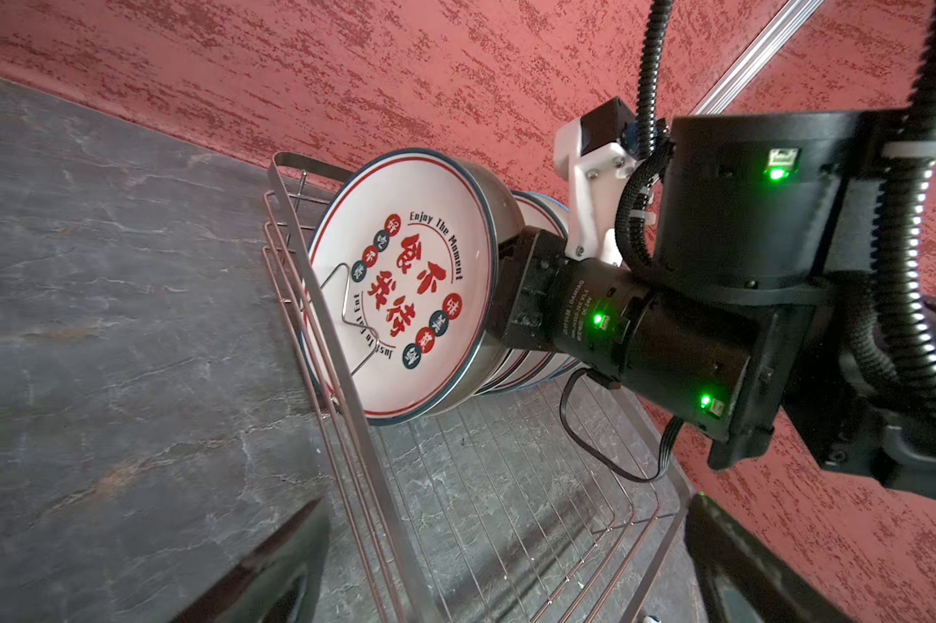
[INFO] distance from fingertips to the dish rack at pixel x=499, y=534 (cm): 27.8
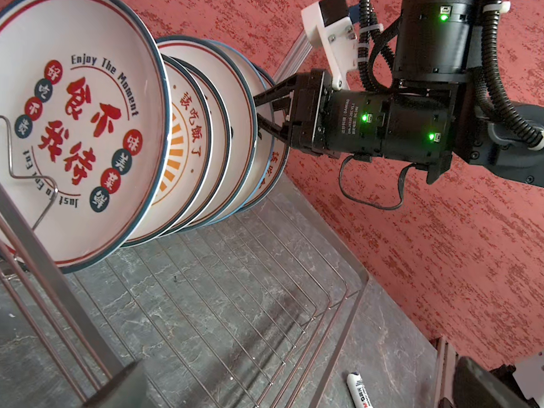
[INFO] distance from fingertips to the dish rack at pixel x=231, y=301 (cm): 30.4
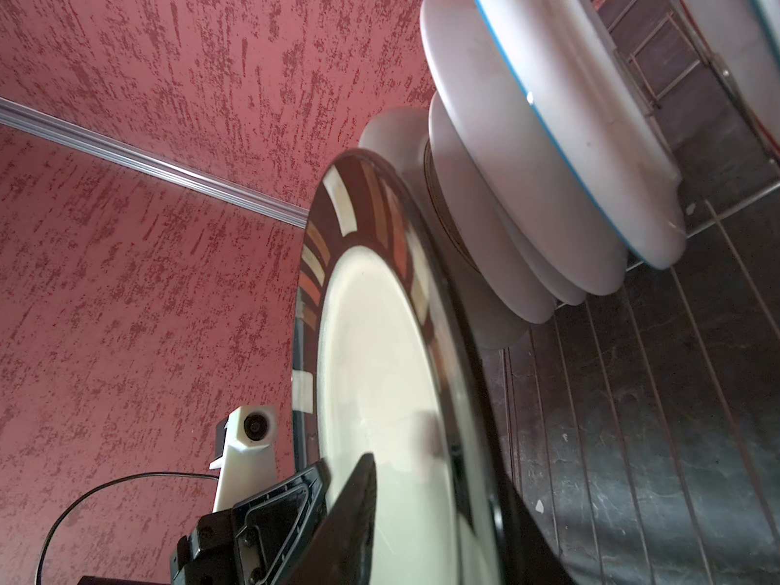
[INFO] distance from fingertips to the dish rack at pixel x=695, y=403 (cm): 19.0
